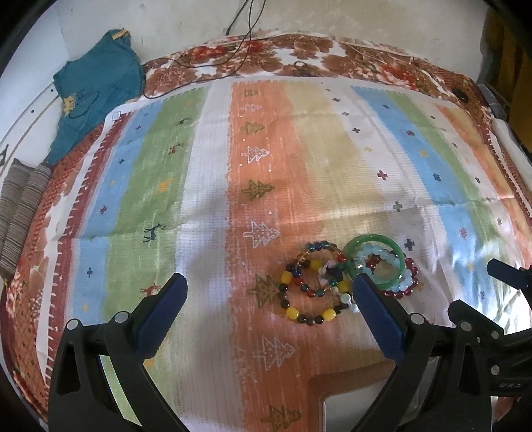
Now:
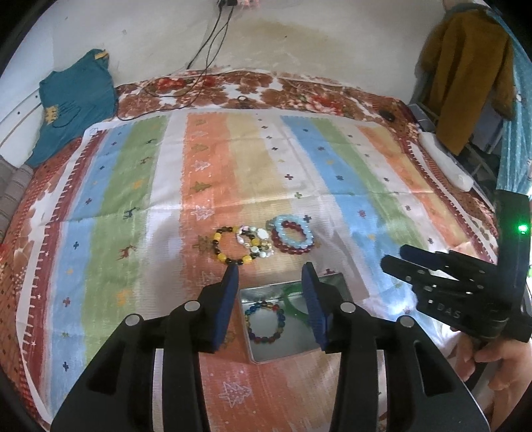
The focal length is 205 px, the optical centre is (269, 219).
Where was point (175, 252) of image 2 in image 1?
[220, 301]
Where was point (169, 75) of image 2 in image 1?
[205, 43]
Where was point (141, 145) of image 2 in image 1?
[171, 127]
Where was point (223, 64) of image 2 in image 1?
[269, 28]
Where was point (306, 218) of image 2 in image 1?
[408, 243]
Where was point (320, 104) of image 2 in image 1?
[392, 75]
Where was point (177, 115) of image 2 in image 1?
[218, 86]
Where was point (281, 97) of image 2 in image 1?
[347, 64]
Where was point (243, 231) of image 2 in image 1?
[329, 269]
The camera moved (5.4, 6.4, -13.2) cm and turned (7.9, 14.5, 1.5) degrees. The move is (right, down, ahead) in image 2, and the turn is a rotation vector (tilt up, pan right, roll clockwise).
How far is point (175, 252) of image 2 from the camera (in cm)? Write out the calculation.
Match in image 1: (220, 301)
Lens distortion: too large to triangulate
Depth ≈ 30.1 cm
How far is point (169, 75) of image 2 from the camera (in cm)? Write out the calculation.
Match in image 1: (205, 43)
Lens distortion: too large to triangulate
Depth ≈ 68.4 cm
